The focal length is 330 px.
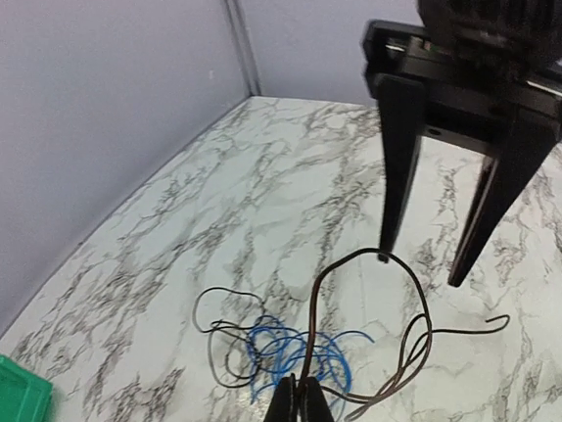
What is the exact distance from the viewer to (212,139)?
0.644 meters

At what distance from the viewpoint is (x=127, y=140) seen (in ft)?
1.848

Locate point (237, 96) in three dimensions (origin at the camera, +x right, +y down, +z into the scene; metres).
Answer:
(-0.108, -0.280, 0.775)

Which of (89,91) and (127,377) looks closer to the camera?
(127,377)

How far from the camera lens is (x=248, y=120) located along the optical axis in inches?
26.32

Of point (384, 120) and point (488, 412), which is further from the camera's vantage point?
point (488, 412)

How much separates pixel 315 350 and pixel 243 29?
70.3 cm

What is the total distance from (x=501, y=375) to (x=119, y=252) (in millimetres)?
506

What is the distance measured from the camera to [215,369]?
297 millimetres

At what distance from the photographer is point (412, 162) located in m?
0.125

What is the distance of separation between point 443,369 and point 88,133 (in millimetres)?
599

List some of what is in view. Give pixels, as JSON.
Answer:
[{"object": "dark brown cable", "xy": [314, 310]}, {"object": "blue cable", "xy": [290, 342]}]

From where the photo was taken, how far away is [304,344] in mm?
298

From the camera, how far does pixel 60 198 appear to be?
0.472 meters

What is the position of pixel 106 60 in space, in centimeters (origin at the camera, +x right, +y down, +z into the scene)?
(-30.4, -26.1, 47.9)

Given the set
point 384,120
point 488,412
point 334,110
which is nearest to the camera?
point 384,120

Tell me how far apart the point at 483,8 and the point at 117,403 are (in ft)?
1.317

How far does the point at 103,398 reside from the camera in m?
0.288
